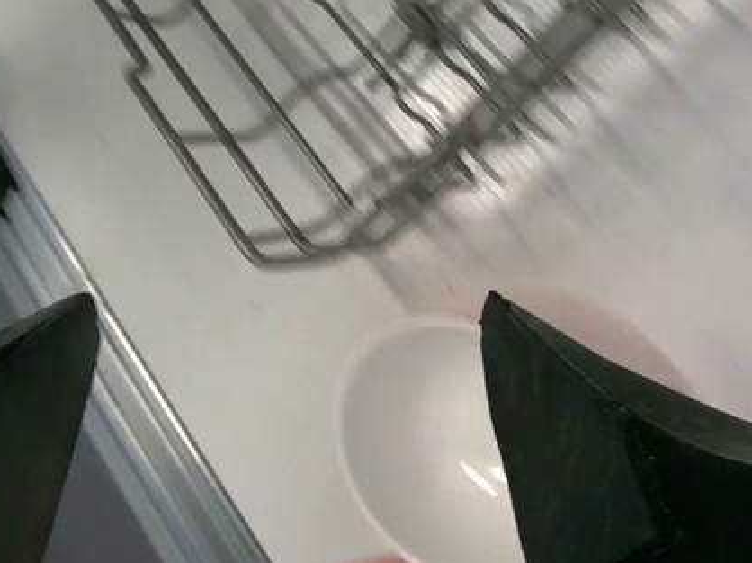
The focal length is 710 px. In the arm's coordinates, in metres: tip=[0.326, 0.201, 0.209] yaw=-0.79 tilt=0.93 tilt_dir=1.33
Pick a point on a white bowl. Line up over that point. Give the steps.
White bowl: pixel (414, 425)
Spot straight below the gripper: (562, 222)
Offset right in the image ≈ -0.060 m
Offset up in the image ≈ -0.101 m
Image right, in the arm's axes = (cos(yaw), sin(yaw)) = (cos(-0.79), sin(-0.79)) = (0.704, -0.710)
Image up, in the arm's axes = (-sin(yaw), cos(yaw)) = (0.710, 0.704)
Move = offset right × image right + offset up × image up = -0.060 × (0.704, -0.710) + (-0.101) × (0.710, 0.704) = (-0.114, -0.029) m
Goal = tip + move = (0.326, 0.201) + (-0.114, -0.029) = (0.212, 0.172) m
Length of the move = √((-0.114)² + (-0.029)²) = 0.118 m
Already lined up (within 0.02 m)? 0.118 ≥ 0.02, so no
